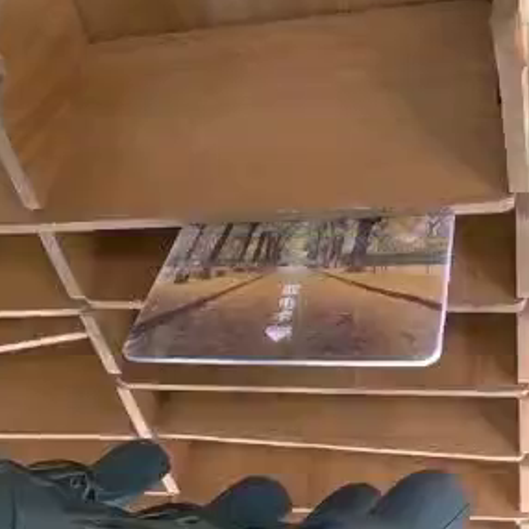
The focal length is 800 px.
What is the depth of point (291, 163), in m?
0.16
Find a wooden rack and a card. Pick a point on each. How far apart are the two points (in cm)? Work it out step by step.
Wooden rack: pixel (237, 56), depth: about 17.7 cm
Card: pixel (309, 291), depth: about 13.9 cm
Offset in the image plane: about 5.5 cm
Depth offset = 17.7 - 13.9 = 3.8 cm
Total distance = sqrt(offset in the image plane^2 + depth offset^2) = sqrt(5.5^2 + 3.8^2) = 6.7 cm
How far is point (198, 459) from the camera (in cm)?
23.7
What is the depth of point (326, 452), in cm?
22.7
